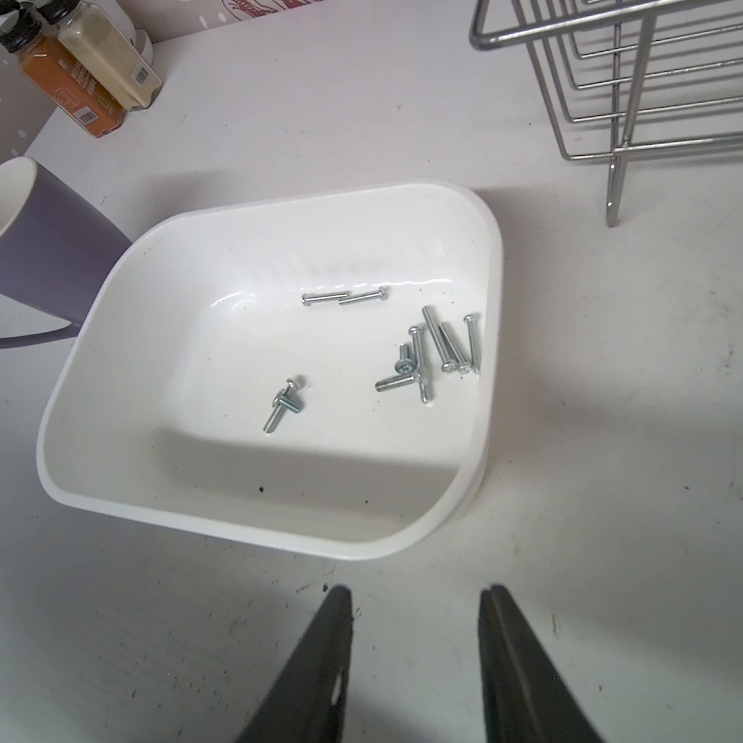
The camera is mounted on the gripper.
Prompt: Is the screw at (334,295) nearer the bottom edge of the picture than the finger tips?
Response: No.

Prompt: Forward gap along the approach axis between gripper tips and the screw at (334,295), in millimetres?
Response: Approx. 204 millimetres.

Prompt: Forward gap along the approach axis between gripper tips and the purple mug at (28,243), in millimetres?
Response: Approx. 195 millimetres.

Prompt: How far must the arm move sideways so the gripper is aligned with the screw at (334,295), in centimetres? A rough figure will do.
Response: Around 5 centimetres to the left.

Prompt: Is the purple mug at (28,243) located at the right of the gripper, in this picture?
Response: no

